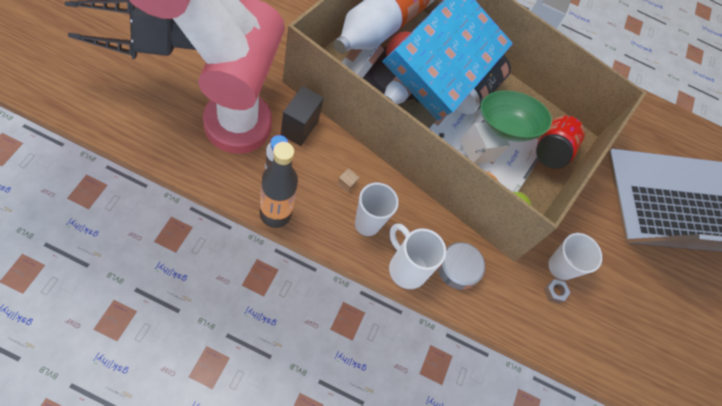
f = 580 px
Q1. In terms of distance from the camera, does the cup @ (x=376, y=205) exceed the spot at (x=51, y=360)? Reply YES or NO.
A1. NO

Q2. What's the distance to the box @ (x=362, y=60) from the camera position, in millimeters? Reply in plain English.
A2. It's about 1205 millimeters away.

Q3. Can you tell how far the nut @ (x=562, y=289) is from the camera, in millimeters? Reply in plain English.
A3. The nut @ (x=562, y=289) sits about 1118 millimeters away.

